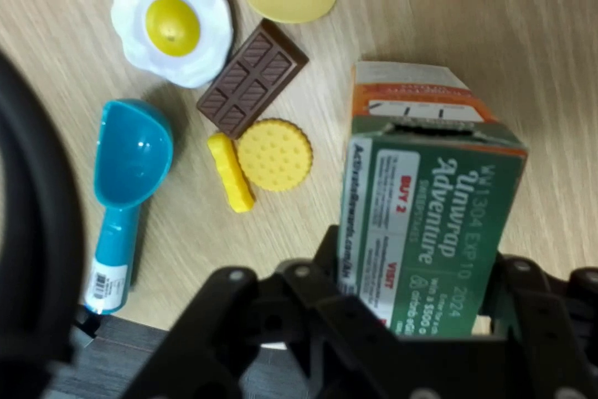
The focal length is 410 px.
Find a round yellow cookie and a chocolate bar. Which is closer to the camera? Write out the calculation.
Round yellow cookie: pixel (275, 155), depth: about 25.3 cm
Chocolate bar: pixel (267, 61), depth: about 22.4 cm
Comparison: 22.4 < 25.3
Closer to the camera: chocolate bar
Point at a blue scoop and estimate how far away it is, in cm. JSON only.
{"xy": [134, 146], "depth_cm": 24.9}
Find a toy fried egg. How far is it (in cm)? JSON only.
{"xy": [174, 32], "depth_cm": 22.0}
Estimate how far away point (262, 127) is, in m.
0.246
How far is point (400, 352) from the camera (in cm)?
8.1
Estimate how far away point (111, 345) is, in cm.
149.2
